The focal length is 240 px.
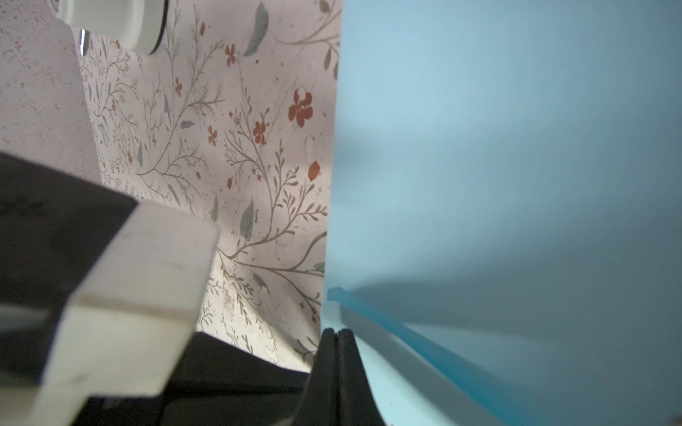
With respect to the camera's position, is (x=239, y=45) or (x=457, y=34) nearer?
(x=457, y=34)

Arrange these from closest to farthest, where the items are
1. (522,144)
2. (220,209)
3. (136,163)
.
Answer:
(522,144), (220,209), (136,163)

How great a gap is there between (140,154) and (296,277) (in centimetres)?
28.1

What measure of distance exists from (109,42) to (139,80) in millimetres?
109

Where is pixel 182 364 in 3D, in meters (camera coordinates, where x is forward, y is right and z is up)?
(0.095, -0.063, -0.059)

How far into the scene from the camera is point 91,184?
52 millimetres

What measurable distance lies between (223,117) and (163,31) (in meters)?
0.108

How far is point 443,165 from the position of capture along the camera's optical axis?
6.9 cm

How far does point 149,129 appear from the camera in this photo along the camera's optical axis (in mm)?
253

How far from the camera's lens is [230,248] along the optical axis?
18.3 centimetres

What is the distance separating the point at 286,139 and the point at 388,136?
0.063 m

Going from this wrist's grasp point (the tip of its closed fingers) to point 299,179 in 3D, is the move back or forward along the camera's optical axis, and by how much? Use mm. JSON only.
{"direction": "forward", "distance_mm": 31}

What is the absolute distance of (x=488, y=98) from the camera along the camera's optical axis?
6.1cm

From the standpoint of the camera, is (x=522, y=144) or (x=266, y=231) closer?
(x=522, y=144)

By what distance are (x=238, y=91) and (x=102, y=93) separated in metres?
0.370

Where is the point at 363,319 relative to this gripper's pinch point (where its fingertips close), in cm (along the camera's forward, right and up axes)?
(1.3, 1.2, 0.3)

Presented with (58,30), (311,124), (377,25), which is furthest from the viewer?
(58,30)

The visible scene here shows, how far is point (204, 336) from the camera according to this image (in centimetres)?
10.8

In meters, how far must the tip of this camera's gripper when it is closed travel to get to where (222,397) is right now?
0.052

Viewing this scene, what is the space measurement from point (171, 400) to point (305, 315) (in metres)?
0.067

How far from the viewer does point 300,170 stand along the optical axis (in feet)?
0.404

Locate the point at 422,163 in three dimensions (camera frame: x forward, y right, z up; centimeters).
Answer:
(7.4, 2.6, 1.3)

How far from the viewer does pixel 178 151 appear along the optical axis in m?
0.214

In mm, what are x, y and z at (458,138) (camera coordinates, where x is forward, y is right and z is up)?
(66, 33, 18)

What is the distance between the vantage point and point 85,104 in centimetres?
48.1

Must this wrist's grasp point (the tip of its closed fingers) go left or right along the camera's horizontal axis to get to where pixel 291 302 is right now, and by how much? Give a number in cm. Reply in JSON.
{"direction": "left", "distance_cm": 2.9}

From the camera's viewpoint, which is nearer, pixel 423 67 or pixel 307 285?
pixel 423 67
